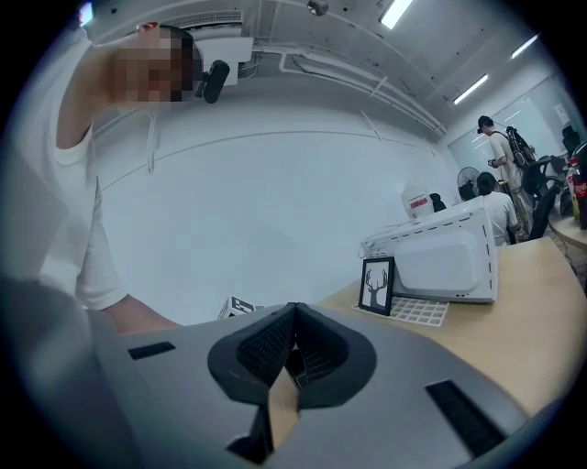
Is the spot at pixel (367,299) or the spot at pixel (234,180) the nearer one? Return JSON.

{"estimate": "spot at pixel (367,299)"}

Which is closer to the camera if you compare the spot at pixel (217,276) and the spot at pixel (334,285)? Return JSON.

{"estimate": "spot at pixel (217,276)"}

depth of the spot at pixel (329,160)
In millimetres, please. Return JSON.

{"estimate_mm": 1187}

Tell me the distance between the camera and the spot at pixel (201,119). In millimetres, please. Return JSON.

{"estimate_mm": 952}

